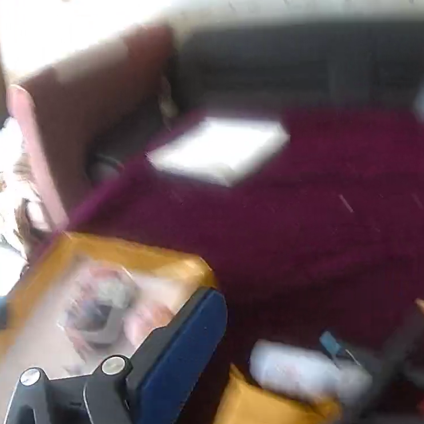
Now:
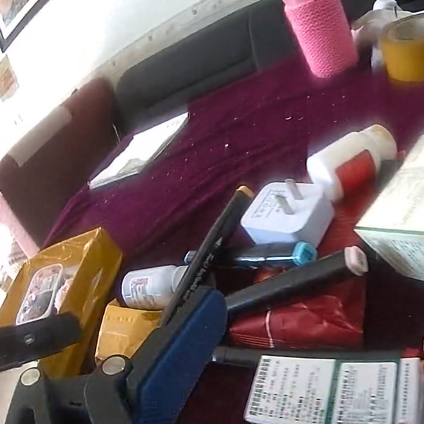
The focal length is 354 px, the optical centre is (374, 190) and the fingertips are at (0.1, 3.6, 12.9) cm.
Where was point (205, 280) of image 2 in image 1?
[386, 395]
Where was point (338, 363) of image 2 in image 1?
out of view
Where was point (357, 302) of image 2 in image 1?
out of view
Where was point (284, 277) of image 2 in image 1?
out of view
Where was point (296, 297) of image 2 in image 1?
out of view
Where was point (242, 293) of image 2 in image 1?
out of view
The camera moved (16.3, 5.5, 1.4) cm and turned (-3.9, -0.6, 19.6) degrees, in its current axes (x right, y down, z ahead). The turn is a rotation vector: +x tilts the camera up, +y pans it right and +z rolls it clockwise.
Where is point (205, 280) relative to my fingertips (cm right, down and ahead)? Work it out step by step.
In image 1: (386, 395)
Lens distortion: too large to triangulate
Depth ≈ 20.5 cm
Right of the camera ≈ -10.9 cm
Down from the camera ≈ 5.8 cm
Offset = (right, down, depth) - fingertips = (-10.9, 5.8, 20.5) - (0.1, 3.6, 12.9) = (-11.0, 2.2, 7.6) cm
Would the fingertips close on that exact spot? no
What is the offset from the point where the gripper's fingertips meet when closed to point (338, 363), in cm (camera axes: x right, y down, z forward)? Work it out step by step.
In image 1: out of view, so can't triangulate
Depth ≈ 13.3 cm
Right of the camera ≈ -1.5 cm
Down from the camera ≈ 7.1 cm
Offset = (right, down, depth) - fingertips = (-1.5, 7.1, 13.3) - (0.1, 3.6, 12.9) = (-1.6, 3.5, 0.4) cm
Would the fingertips close on that exact spot? no
